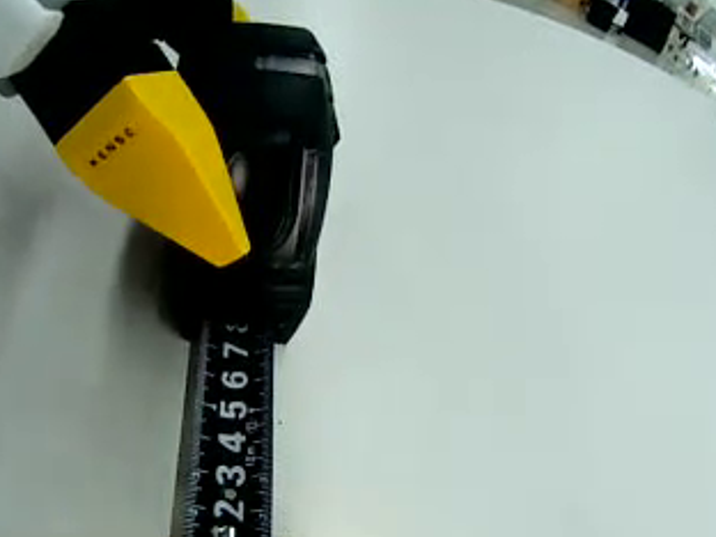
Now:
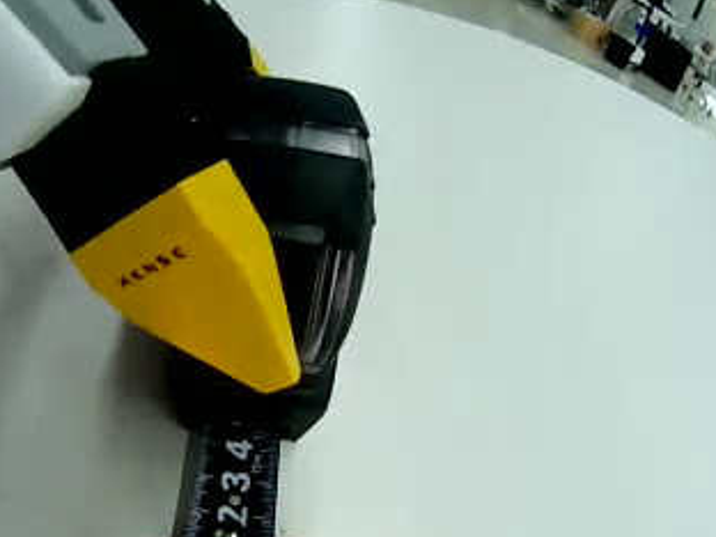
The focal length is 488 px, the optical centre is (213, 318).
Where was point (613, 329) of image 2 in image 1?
[591, 250]
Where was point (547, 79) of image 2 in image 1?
[519, 33]
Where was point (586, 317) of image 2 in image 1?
[562, 239]
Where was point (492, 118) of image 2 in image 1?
[464, 68]
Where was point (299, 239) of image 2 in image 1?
[279, 142]
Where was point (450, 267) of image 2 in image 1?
[428, 195]
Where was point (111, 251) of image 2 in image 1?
moved
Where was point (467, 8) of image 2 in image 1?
out of view
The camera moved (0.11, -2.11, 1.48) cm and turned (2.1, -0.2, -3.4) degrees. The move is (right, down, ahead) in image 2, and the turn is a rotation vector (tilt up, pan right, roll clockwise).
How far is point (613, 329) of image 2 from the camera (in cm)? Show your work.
In image 1: (591, 250)
Lens distortion: too large to triangulate
Depth by eye ≈ 17.4 cm
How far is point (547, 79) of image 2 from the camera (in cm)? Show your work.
In image 1: (519, 33)
Lens distortion: too large to triangulate
Depth by eye ≈ 33.4 cm
